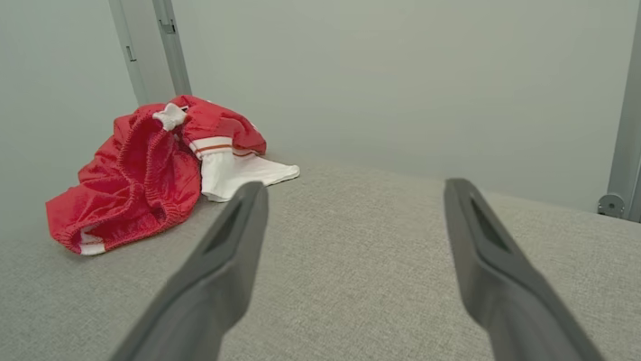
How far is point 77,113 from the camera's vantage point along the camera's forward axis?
97.3 cm

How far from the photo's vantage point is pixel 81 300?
1.221ft

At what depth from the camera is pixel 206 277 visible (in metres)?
0.084

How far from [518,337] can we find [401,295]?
258 mm

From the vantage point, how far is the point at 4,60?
84.8cm

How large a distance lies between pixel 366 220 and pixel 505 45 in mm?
428

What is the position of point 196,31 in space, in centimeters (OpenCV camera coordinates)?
(-29.4, -35.8, 106.4)

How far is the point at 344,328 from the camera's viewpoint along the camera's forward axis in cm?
30.1

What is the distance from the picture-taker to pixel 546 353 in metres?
0.066

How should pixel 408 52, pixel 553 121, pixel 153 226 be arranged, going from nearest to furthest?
pixel 153 226 → pixel 553 121 → pixel 408 52

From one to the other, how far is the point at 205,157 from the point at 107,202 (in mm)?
104

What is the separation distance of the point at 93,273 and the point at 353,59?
598 millimetres

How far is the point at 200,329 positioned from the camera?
0.077 metres

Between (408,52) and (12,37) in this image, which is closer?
(408,52)

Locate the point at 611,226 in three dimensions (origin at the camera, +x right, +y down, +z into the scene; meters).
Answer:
(0.267, 0.042, 0.395)

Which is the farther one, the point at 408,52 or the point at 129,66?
the point at 129,66

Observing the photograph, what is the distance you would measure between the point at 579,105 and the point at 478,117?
0.156 metres

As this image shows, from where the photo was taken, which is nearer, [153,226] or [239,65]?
[153,226]

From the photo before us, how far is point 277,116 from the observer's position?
1025 millimetres

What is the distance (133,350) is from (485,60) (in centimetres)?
72.7

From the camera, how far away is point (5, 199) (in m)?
0.898

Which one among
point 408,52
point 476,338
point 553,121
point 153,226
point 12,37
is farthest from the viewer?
point 12,37

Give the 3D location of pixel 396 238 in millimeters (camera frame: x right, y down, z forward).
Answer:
(66, 50, 386)
